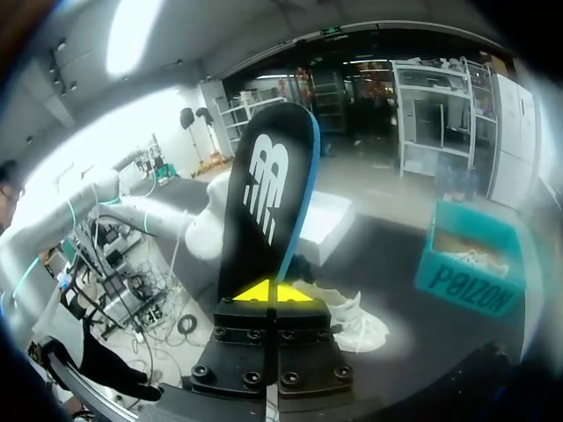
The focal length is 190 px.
Prompt: Find the depth of the point at <181, 121>.
Response: 3.71 metres.

Prompt: Please identify which of the point at <386, 160> and the point at <262, 70> is nearest the camera.
Response: The point at <386, 160>.

Prompt: Do you think the point at <161, 196> or the point at <123, 234> is closer to the camera?
Response: The point at <161, 196>.

Prompt: Is the point at <191, 137> less than 9 metres out from the lens? Yes or no?
Response: Yes.

Prompt: Estimate the true distance between the point at <191, 137> and the point at <181, 121>.
Response: 0.51 metres.

Prompt: The point at <340, 120> is how far from the camera?
Response: 4.33 metres.

